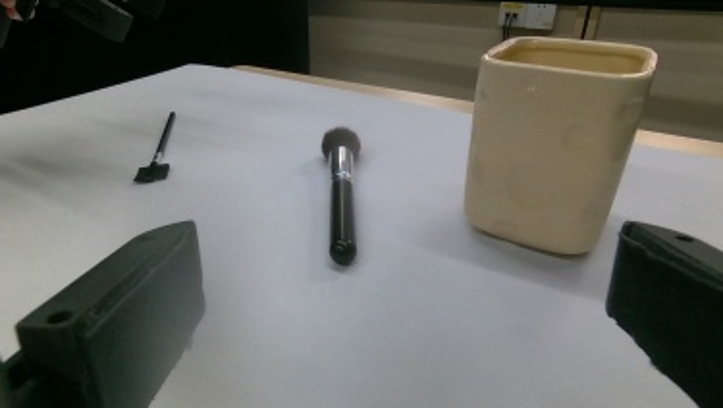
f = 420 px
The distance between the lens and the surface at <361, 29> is 1681 mm.
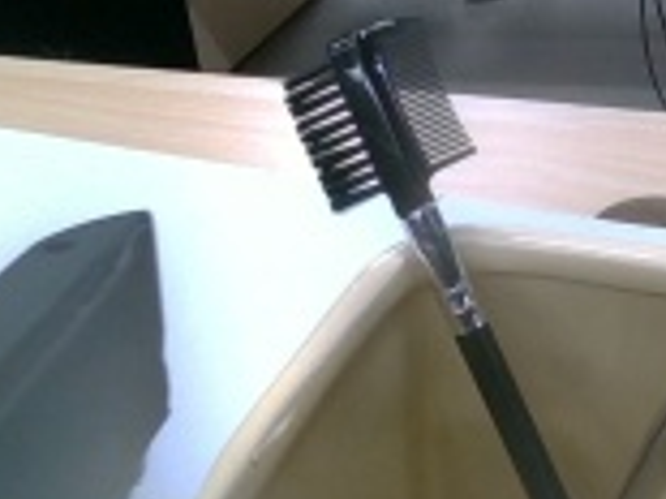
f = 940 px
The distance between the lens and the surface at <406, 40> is 145 mm.
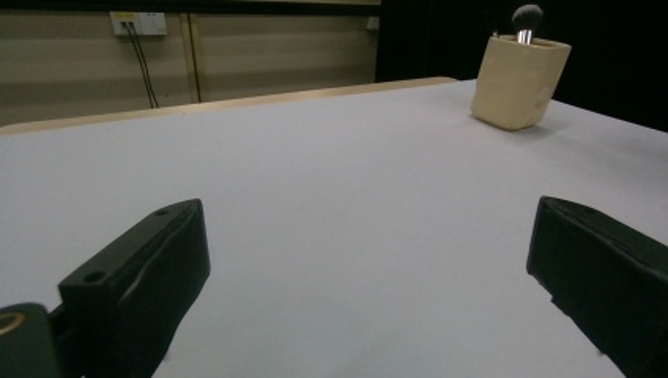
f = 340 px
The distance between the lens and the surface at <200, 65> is 1446 mm.
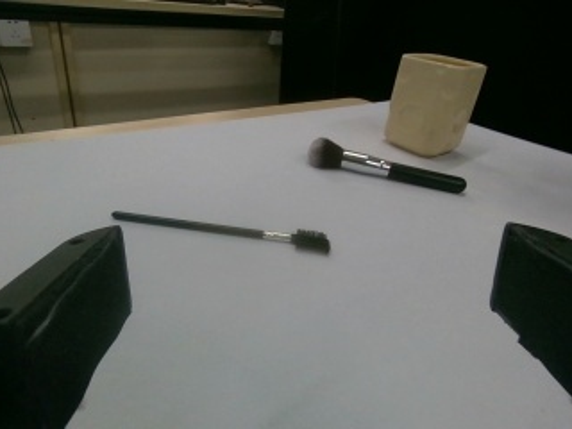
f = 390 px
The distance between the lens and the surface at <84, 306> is 72 mm.
